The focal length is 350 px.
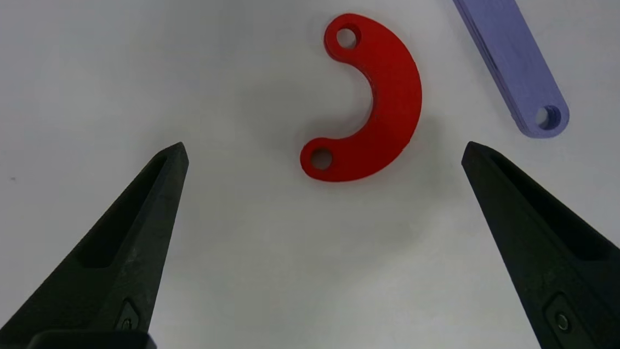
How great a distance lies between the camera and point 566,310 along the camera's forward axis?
0.076 meters

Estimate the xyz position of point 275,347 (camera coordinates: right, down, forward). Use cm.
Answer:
(-1.6, 8.1, 16.6)

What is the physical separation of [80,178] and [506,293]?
7.89 inches

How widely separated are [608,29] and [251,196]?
0.167 meters

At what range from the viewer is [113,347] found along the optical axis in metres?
0.057

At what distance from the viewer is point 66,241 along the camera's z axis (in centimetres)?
16.1

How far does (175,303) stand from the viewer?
0.536ft

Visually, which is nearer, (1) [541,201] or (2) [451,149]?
(1) [541,201]

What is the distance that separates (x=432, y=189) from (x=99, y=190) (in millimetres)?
149

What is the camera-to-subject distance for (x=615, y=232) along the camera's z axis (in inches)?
6.24

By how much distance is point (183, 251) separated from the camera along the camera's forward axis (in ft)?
0.527

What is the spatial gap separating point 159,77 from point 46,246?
0.095 m

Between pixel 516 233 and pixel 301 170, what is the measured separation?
0.087 meters

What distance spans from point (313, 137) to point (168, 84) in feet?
0.222

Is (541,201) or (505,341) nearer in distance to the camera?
(541,201)

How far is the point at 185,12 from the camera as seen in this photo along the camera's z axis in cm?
14.9

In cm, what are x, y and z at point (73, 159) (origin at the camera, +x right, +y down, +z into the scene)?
(-10.7, -0.7, 15.6)

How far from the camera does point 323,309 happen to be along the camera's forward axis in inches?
6.43

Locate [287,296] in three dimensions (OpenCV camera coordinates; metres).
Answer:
(-0.010, 0.056, 0.163)

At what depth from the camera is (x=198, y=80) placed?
0.499 ft

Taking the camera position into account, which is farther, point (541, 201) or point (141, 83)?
point (141, 83)
